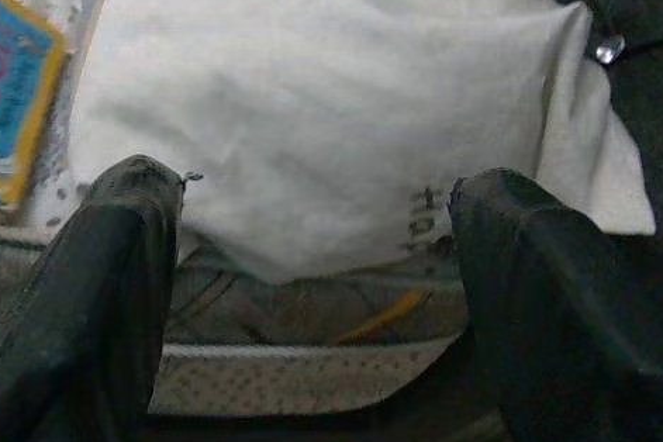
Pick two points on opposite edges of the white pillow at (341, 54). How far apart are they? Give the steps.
Actual size ≈ 26.2 cm
Edge pixels: (86, 54), (582, 54)
Size in pixels = 582 - 86 = 496 px
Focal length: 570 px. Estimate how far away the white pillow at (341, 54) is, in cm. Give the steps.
Distance = focal length × actual size / size in pixels = 570 × 26.2 / 496 = 30.1 cm
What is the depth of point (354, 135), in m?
0.282
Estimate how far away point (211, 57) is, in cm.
28.4
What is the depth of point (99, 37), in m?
0.304
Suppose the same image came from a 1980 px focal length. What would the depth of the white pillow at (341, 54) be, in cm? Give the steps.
Distance = focal length × actual size / size in pixels = 1980 × 26.2 / 496 = 104.6 cm
